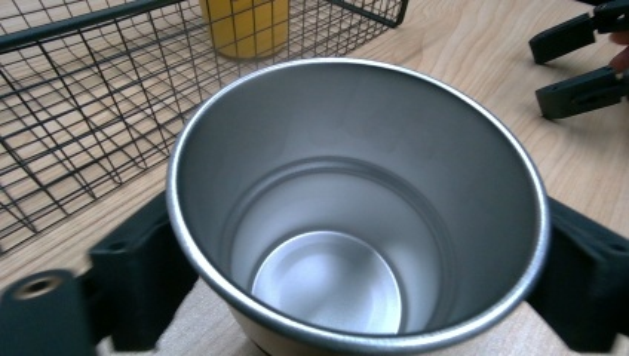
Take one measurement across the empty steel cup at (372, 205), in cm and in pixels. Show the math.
Real size ~ 6.8 cm
Edge pixels: (168, 209), (548, 202)
Size in pixels = sqrt((548 - 168)**2 + (209 - 202)**2) = 380 px
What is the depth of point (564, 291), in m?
0.060
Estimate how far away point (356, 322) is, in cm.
11.5
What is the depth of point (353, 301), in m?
0.119
